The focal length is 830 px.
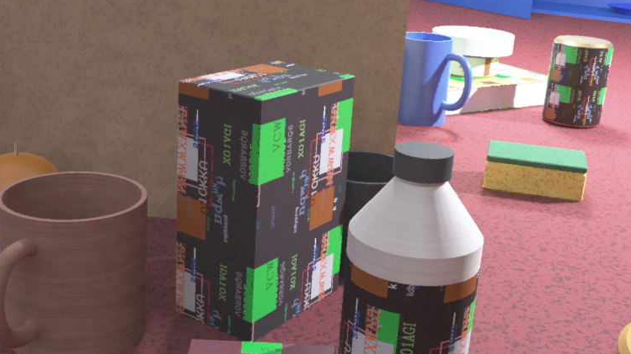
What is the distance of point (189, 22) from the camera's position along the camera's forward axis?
25.19 inches

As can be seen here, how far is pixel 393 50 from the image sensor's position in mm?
633

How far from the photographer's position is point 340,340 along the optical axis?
0.446 meters

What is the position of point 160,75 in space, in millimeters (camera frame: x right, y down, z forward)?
(-123, -81, 655)

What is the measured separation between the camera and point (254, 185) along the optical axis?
476 millimetres

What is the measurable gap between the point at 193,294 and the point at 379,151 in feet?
0.684

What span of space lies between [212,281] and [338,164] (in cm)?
11.2

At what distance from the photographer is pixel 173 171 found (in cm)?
68.0

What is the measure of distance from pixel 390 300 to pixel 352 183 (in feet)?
0.566

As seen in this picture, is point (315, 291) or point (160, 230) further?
point (160, 230)

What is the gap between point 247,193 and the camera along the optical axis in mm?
481

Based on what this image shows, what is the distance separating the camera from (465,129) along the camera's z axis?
103.2 cm

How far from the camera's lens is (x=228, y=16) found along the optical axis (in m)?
0.636

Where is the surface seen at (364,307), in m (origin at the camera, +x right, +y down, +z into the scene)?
(0.025, 0.066, 0.419)

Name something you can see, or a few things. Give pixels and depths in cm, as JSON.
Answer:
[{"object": "mug", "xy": [69, 267], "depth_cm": 45.5}, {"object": "sponge", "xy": [535, 171], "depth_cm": 80.0}, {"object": "bottle", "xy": [410, 278], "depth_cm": 40.3}, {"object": "can", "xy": [577, 81], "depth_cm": 105.0}]

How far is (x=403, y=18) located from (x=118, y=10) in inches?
8.71

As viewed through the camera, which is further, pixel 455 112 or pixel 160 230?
pixel 455 112

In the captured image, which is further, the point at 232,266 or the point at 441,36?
the point at 441,36
